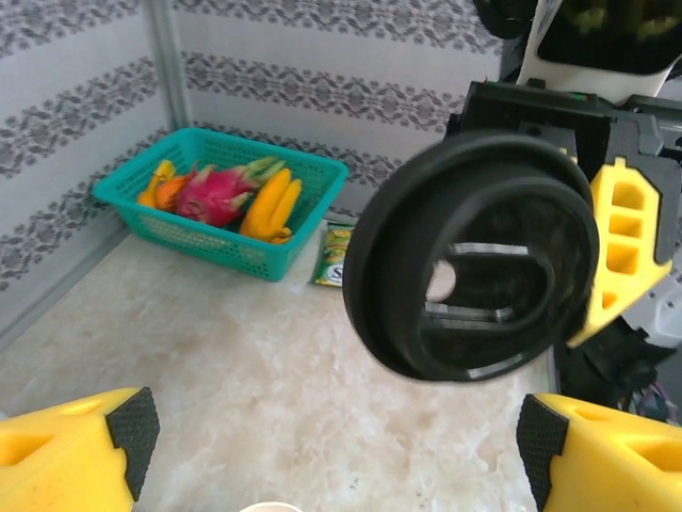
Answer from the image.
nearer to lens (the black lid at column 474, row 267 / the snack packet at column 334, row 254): The black lid.
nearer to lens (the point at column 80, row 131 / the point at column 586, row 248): The point at column 586, row 248.
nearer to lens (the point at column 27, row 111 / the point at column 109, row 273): The point at column 27, row 111.
